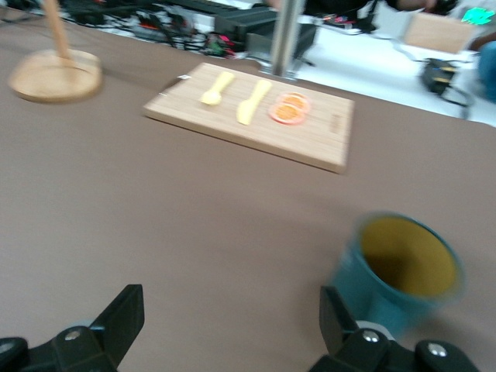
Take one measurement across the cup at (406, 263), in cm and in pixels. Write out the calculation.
Physical size ≈ 8.6 cm
Edge pixels: (377, 323), (425, 225)
Size in the image = √((425 - 377)² + (323 - 225)²) = 109 px
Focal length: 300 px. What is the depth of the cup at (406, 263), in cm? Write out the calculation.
Distance from the camera = focal length · physical size / size in the image = 300 · 8.6 / 109 = 23.7 cm
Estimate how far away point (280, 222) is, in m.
0.36
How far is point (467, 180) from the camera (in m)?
0.48
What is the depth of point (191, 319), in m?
0.27
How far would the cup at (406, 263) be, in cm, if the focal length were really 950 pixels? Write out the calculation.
Distance from the camera = focal length · physical size / size in the image = 950 · 8.6 / 109 = 75.0 cm
